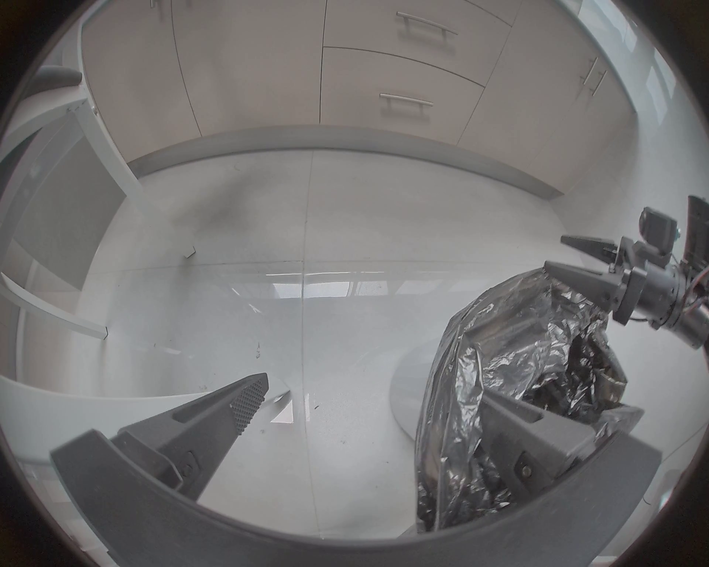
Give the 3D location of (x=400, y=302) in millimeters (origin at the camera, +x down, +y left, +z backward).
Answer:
(38, -95, -383)

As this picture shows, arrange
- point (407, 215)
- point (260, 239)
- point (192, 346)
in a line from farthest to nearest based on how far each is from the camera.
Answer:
point (407, 215) → point (260, 239) → point (192, 346)

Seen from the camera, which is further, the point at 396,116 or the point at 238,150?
the point at 238,150

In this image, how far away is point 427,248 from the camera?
1.481 ft

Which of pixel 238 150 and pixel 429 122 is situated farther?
pixel 238 150

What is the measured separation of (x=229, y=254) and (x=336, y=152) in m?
0.494

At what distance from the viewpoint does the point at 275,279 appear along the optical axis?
1.215 ft

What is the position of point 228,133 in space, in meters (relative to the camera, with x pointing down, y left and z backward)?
(-0.510, 0.426, -0.466)

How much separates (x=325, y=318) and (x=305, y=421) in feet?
0.611

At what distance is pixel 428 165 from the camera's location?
24.60 inches

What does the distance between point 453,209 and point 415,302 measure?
0.356m

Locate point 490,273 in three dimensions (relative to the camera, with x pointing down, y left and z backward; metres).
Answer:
(-0.029, -0.365, -0.448)

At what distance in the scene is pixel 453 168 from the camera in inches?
25.53

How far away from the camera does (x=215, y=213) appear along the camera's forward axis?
42.2 centimetres

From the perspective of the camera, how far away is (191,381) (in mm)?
263

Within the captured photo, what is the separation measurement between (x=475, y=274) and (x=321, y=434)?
48.9cm

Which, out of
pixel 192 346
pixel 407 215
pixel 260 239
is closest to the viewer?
pixel 192 346

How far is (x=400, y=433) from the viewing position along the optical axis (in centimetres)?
28.0

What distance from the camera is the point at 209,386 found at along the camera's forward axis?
0.875 ft

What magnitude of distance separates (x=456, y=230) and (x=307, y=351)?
493 mm

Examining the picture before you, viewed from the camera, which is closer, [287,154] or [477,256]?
[477,256]

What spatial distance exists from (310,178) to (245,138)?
312 mm

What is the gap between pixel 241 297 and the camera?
0.346 m
